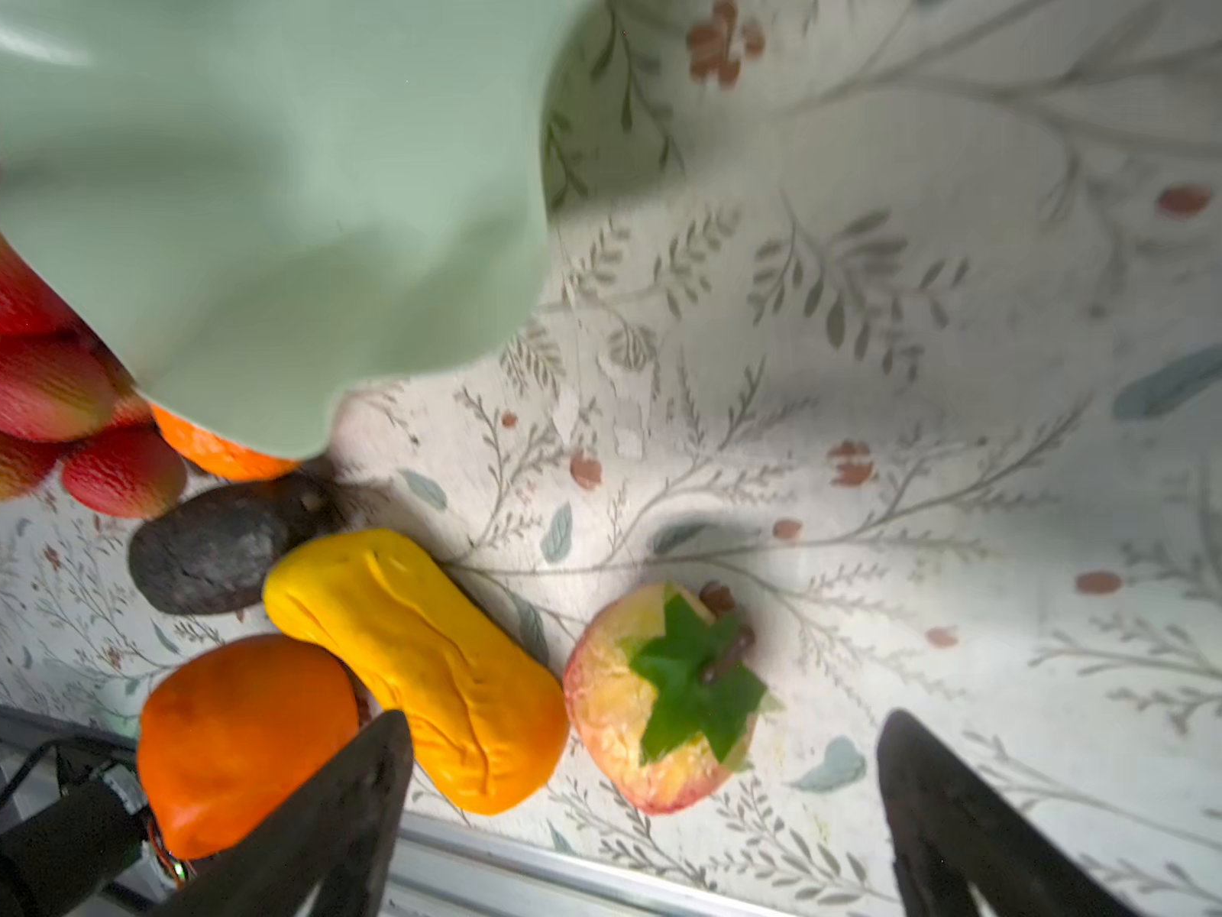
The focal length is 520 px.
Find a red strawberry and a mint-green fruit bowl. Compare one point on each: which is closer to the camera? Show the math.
Red strawberry: pixel (125, 475), depth ≈ 22.2 cm
Mint-green fruit bowl: pixel (268, 192), depth ≈ 18.0 cm
Depths: 18.0 < 22.2
Closer: mint-green fruit bowl
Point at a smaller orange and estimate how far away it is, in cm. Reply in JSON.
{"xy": [211, 456], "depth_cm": 17.5}
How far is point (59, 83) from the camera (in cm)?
15.8
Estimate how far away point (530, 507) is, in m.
0.182
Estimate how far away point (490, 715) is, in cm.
16.7
